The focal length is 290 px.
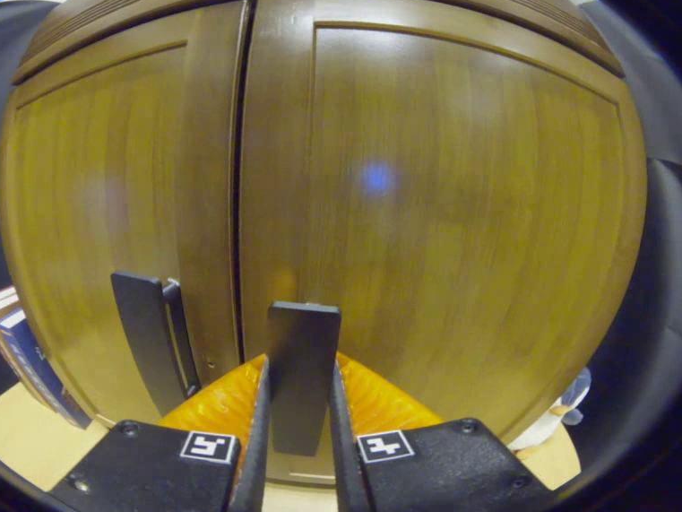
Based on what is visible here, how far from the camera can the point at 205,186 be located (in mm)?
128

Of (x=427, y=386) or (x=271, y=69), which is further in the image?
(x=427, y=386)

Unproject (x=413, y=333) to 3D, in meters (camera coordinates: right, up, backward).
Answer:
(0.044, -0.052, -0.162)

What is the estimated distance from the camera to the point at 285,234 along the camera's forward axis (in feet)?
0.450

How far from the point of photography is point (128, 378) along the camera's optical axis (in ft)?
0.606

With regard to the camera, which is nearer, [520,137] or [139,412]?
[520,137]

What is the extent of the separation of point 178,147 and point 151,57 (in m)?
0.076

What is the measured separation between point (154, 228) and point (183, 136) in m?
0.061

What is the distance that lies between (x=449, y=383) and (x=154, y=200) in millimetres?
235

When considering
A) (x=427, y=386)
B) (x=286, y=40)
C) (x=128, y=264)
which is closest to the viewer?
(x=286, y=40)

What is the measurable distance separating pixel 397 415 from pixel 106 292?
0.662 feet

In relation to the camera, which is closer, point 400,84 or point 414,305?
point 400,84

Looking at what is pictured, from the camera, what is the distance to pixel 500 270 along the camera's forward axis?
150mm

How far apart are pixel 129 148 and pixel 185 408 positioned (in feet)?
0.512

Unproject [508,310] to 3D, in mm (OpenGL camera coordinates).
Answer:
(109, -40, -159)

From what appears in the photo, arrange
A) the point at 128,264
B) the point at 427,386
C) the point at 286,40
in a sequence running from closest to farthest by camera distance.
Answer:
the point at 286,40 → the point at 128,264 → the point at 427,386

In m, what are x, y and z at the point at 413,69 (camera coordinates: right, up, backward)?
(0.041, 0.105, -0.112)

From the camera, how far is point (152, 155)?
122 millimetres

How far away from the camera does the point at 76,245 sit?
140 mm

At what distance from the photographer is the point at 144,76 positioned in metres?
0.104

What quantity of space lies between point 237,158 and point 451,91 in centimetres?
11.7

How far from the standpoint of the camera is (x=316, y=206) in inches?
5.30

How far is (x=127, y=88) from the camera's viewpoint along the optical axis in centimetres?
10.6
